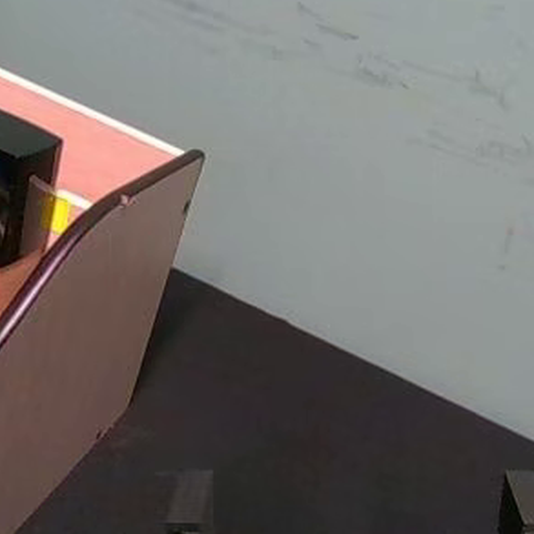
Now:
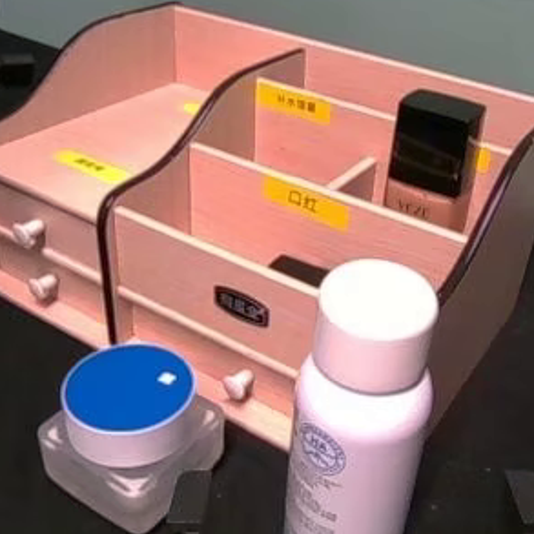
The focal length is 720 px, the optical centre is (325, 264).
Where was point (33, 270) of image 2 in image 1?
out of view
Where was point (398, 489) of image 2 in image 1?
out of view
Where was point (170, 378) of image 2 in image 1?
out of view
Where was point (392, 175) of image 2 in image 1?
out of view
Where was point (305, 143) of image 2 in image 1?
out of view
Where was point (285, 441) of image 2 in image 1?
out of view
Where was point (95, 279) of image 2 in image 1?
out of view
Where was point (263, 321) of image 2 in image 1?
out of view
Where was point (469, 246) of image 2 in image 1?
out of view
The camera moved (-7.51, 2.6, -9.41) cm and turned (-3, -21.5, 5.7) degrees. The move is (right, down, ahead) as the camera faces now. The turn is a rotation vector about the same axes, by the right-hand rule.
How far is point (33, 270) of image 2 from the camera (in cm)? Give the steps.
In image 1: out of view, so can't triangulate
Depth ≈ 40.9 cm
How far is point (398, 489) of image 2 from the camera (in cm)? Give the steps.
In image 1: out of view, so can't triangulate
Depth ≈ 22.8 cm
